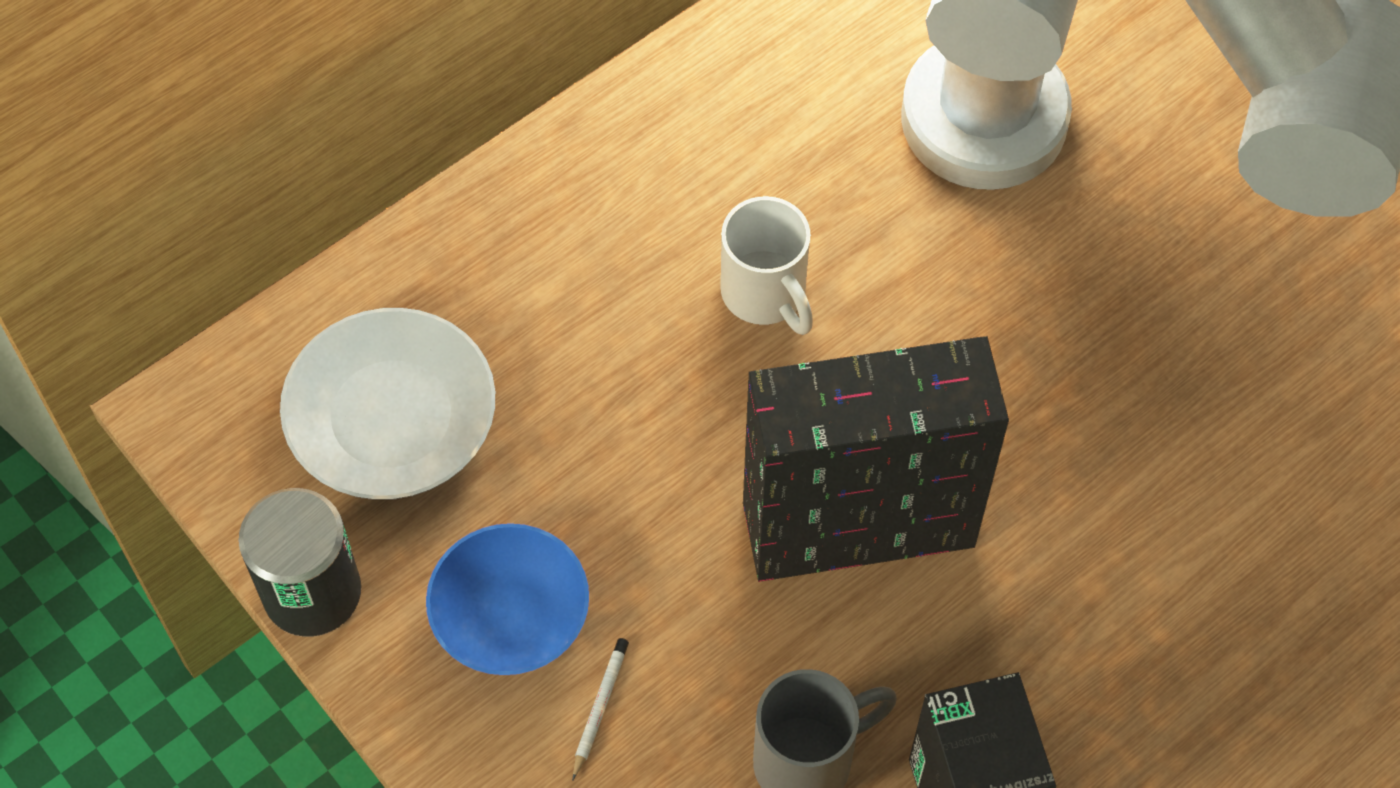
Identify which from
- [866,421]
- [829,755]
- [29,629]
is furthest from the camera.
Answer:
[29,629]

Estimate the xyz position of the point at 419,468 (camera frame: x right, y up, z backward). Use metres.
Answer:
(-0.214, -0.057, -1.805)

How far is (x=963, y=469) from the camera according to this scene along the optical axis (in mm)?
1652

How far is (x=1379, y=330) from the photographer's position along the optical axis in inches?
73.68

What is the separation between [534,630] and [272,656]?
0.975 metres

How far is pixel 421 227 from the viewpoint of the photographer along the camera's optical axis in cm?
191.2

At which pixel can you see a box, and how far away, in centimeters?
(871,457), 160.8 centimeters

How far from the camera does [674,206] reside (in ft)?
6.307

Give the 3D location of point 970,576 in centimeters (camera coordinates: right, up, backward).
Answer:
(20.3, -13.7, -177.4)

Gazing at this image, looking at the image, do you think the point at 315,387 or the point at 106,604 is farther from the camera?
the point at 106,604

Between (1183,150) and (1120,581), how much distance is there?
39.3cm

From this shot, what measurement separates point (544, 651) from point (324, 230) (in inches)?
22.35

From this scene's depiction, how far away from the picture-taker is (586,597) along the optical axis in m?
1.730

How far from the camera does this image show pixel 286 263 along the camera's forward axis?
2129mm

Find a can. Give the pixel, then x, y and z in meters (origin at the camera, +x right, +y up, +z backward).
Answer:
(300,562), at (-0.280, -0.118, -1.659)

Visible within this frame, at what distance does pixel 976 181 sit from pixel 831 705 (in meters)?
0.480

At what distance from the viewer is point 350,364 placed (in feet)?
6.059

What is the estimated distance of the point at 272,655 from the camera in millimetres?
2649

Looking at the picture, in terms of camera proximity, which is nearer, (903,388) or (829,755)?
(903,388)
